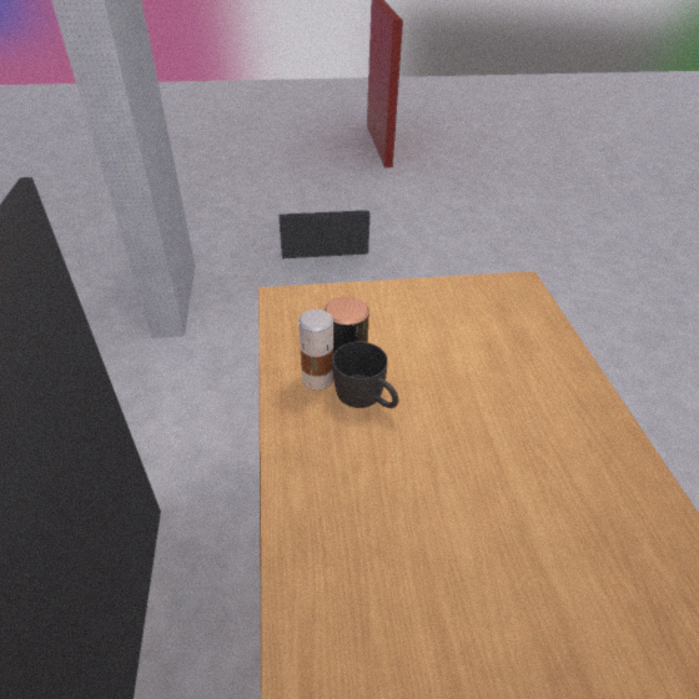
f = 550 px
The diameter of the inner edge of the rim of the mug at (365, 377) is 8.4 cm.
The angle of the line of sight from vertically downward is 48°.
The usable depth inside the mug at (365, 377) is 6.8 cm.
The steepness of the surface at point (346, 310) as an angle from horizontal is 0°.
